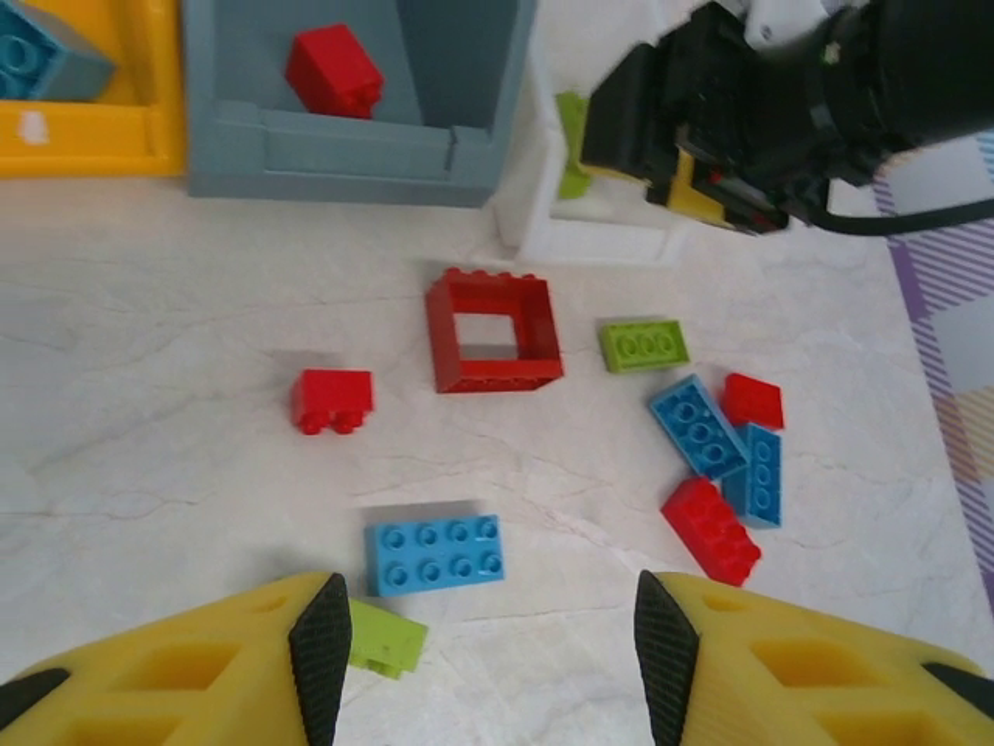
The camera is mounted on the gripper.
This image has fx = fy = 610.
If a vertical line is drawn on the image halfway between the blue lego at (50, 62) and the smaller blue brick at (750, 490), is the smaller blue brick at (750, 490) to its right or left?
right
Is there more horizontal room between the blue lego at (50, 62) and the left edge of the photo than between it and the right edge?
no
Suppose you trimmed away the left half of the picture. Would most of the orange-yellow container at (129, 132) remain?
no
